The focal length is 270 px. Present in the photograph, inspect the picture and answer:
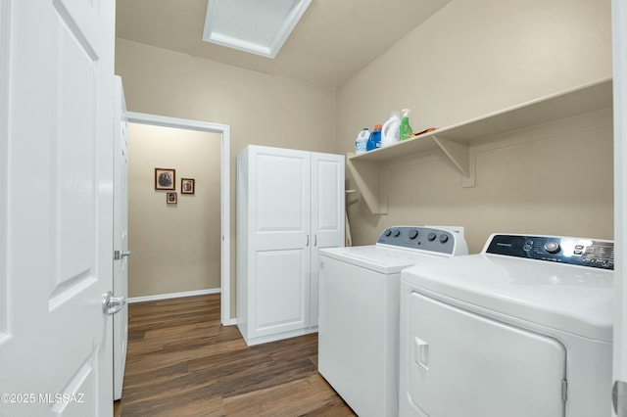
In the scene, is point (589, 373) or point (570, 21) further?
point (570, 21)

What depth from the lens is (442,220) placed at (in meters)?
2.00

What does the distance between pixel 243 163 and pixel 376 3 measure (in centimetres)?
165

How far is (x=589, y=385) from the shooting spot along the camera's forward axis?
23.7 inches

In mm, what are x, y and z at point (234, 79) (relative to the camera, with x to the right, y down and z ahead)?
(-821, -1341, 2840)

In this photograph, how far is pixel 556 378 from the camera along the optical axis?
649 mm

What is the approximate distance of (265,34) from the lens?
233 centimetres

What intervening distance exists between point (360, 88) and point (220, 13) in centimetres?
148

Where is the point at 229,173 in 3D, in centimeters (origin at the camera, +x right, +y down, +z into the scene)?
(-86, -36, 279)

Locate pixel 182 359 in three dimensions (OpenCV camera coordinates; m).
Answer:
(-1.02, 1.18, 2.13)

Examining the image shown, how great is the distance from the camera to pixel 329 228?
2674 millimetres

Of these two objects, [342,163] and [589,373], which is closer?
[589,373]

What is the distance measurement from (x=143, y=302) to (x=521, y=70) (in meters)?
4.30

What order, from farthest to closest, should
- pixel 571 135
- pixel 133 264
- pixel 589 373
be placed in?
pixel 133 264 → pixel 571 135 → pixel 589 373

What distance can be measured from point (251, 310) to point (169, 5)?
8.08ft

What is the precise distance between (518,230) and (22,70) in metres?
2.00

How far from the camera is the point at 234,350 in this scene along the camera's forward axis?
2277 millimetres

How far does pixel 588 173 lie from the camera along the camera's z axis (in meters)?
1.30

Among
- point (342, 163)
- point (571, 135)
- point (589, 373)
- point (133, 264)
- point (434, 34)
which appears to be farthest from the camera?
point (133, 264)

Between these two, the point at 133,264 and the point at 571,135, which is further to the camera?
the point at 133,264

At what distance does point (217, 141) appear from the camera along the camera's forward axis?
3.97 meters

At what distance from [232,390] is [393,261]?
136 centimetres

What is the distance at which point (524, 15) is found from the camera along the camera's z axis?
1.52 m
